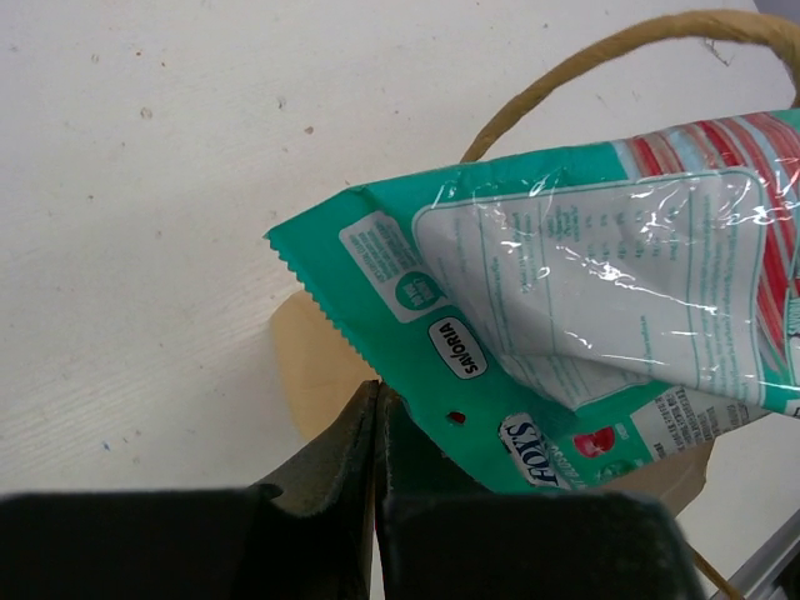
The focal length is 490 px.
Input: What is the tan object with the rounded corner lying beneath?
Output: It is lying beneath the shiny packet, partly hidden by it.
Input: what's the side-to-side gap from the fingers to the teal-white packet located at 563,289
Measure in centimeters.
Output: right: 3.8 centimetres
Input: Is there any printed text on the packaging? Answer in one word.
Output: Yes
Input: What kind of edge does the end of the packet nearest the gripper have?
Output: It has a zigzag, saw-toothed edge.
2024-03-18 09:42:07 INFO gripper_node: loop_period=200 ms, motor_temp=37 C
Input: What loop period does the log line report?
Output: The log line reports a loop period of 200 ms.
